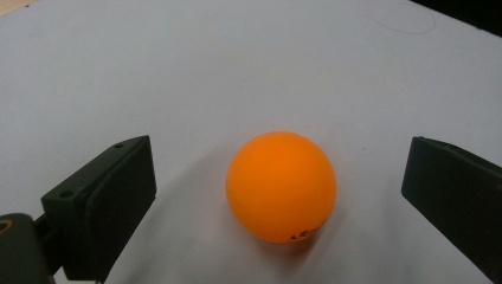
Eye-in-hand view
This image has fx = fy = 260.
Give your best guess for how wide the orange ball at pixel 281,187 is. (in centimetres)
approx. 3.8 centimetres
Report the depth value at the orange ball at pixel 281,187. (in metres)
approx. 0.081 metres
